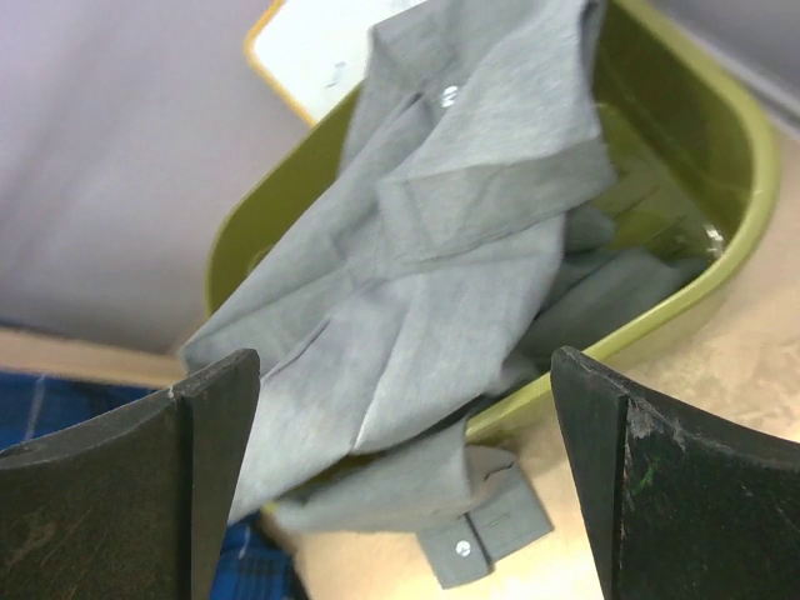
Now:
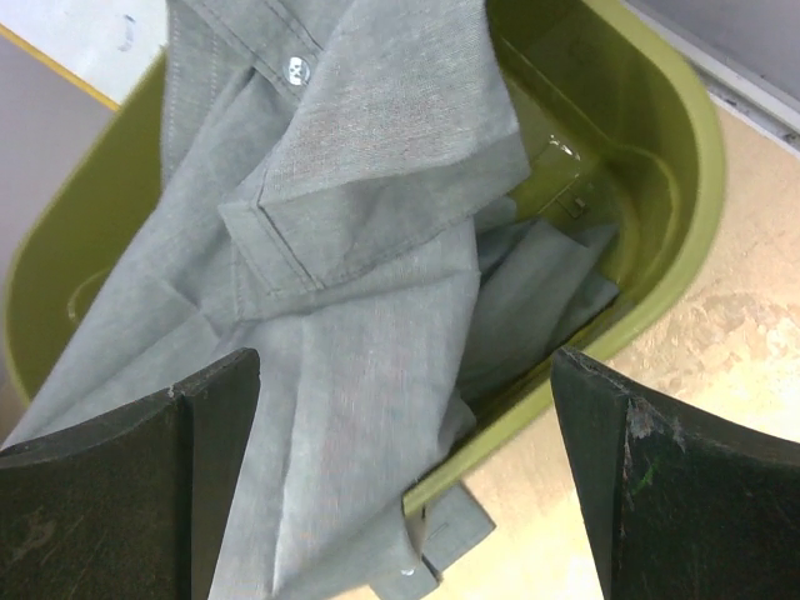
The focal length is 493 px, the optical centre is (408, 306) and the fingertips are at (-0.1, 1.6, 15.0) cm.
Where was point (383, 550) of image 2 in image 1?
[441, 464]
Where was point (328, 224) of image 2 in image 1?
[450, 201]
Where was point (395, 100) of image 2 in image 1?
[513, 111]
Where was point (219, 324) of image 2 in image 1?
[356, 278]
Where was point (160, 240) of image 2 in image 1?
[330, 205]
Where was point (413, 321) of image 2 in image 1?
[500, 282]
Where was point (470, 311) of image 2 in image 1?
[548, 282]
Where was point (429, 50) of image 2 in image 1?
[539, 76]
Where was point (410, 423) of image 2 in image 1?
[482, 350]
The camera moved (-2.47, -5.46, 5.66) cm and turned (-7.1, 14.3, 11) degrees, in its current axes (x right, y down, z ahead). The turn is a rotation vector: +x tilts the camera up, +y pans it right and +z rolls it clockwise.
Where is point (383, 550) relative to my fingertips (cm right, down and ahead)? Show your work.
In image 1: (441, 464)
Lens distortion: small
Without the rotation = (441, 464) rotated by (7.1, -14.3, -11) degrees = (342, 403)
Disparity in y = 403 - 550 = -147 px
Pixels from centre = 403 - 306 = 97 px
Depth = (focal length · move down - pixels from centre · move ahead) / disparity = (493 · (-5.46) - 97 · 5.66) / (-147) = (-2691.78 - 549.02) / (-147) = -3240.8 / (-147) = 22.0 cm
Right of the camera = (x - centre x) · depth / focal length = (383 - 408) · 22.0 / 493 = -1.1 cm
Down from the camera = (y - centre y) · depth / focal length = (550 - 306) · 22.0 / 493 = 10.9 cm
Offset = (right, down, depth) - fingertips = (-1.1, 10.9, 22.0) - (-0.1, 1.6, 15.0) = (-1.0, 9.3, 7.0) cm
Between the fingers? no
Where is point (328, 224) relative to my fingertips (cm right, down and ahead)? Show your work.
In image 1: (450, 201)
Lens distortion: small
Without the rotation = (450, 201) rotated by (7.1, -14.3, -11) degrees = (298, 139)
Disparity in y = 139 - 224 = -85 px
Pixels from centre = 139 - 306 = -167 px
Depth = (focal length · move down - pixels from centre · move ahead) / disparity = (493 · (-5.46) - (-167) · 5.66) / (-85) = (-2691.78 - (-945.22)) / (-85) = -1746.56 / (-85) = 20.5 cm
Right of the camera = (x - centre x) · depth / focal length = (328 - 408) · 20.5 / 493 = -3.3 cm
Down from the camera = (y - centre y) · depth / focal length = (224 - 306) · 20.5 / 493 = -3.4 cm
Offset = (right, down, depth) - fingertips = (-3.3, -3.4, 20.5) - (-0.1, 1.6, 15.0) = (-3.2, -5.0, 5.5) cm
Between the fingers? no
